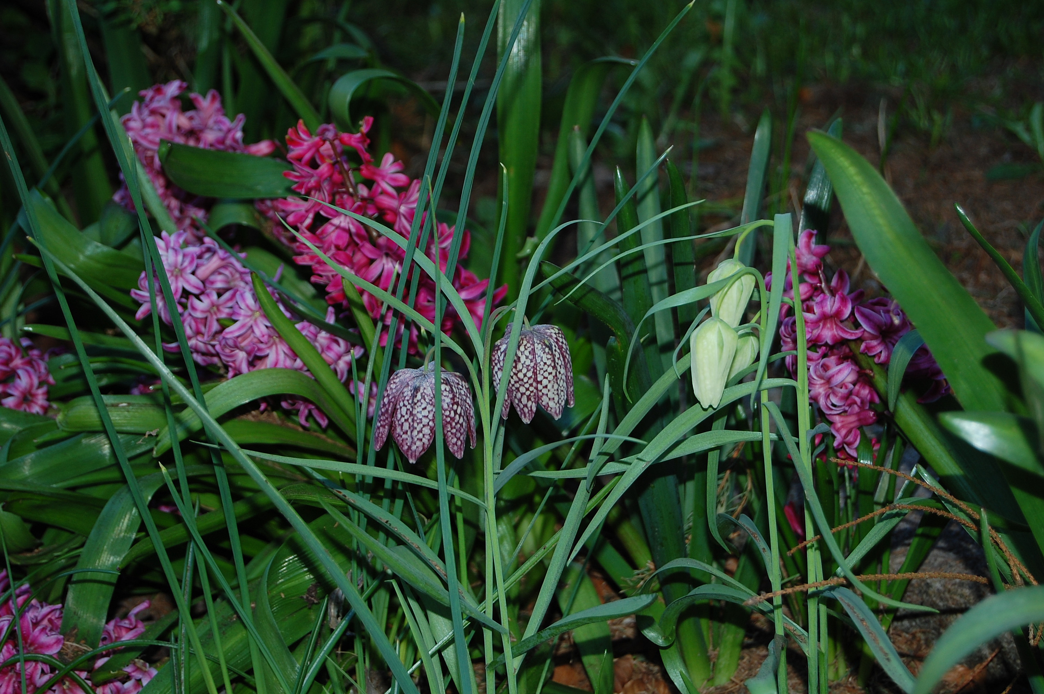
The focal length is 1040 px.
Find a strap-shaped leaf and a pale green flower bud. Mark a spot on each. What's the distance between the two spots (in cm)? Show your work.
Strap-shaped leaf: pixel (915, 274), depth ~ 39.6 cm
Pale green flower bud: pixel (711, 360), depth ~ 40.6 cm
Offset in the image plane ~ 8.2 cm
Depth offset = 40.6 - 39.6 = 1.0 cm
Straight-line distance = sqrt(offset in the image plane**2 + depth offset**2) = sqrt(8.2**2 + 1.0**2) = 8.3 cm
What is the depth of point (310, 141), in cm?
55.8
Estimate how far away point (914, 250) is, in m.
0.395
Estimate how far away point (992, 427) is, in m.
0.356
